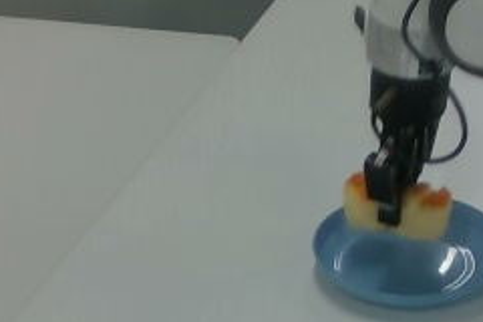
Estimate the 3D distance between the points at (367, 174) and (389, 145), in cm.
3.4
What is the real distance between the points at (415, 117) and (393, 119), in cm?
2.1
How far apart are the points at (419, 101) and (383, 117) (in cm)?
4.0
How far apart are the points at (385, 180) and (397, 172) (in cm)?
3.8
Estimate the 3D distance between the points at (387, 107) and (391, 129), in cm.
2.3
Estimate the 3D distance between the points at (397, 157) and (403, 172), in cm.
2.1
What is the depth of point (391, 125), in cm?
116.4
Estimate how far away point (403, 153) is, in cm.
119.1
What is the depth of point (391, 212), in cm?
123.4
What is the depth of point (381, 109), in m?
1.162
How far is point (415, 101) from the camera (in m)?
1.141
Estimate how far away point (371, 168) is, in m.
1.170
